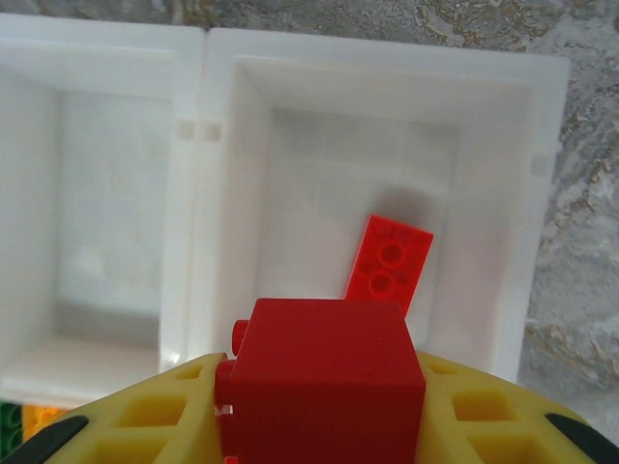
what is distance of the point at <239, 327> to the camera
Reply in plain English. It's roughly 9.1 centimetres from the lens.
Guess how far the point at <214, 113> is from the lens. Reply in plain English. Around 12.9 centimetres.
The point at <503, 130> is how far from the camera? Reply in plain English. It's 13.4 centimetres away.
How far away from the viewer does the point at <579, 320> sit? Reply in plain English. 20.5 centimetres or so.
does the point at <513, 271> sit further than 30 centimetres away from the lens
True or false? false
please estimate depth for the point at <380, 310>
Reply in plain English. Approximately 9.2 centimetres.
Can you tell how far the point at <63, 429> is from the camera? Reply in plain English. Its depth is about 6.0 centimetres.
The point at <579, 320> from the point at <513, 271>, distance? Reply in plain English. approx 11.4 centimetres
